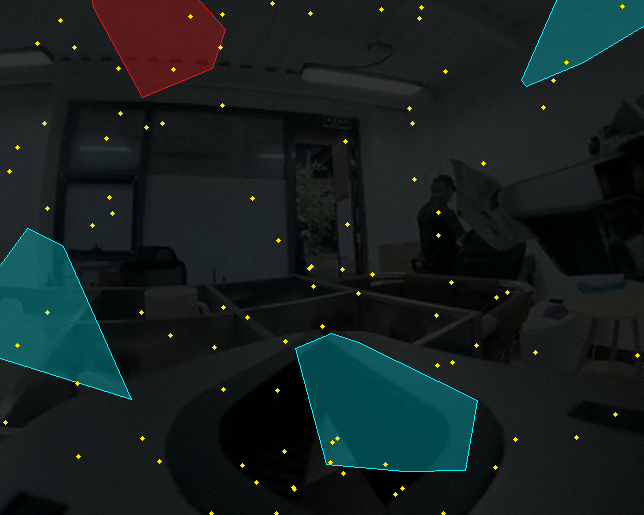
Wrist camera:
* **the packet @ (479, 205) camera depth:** 0.7 ft.
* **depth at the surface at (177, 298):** 1.3 ft.
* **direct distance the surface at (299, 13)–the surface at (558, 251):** 8.5 ft.
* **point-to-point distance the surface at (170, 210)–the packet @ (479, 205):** 10.3 ft.
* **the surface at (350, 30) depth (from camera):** 6.5 ft.
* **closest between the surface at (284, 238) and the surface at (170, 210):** The surface at (170, 210).
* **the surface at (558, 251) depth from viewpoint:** 0.6 ft.
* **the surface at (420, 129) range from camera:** 10.7 ft.
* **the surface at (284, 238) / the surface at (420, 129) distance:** 7.4 ft.
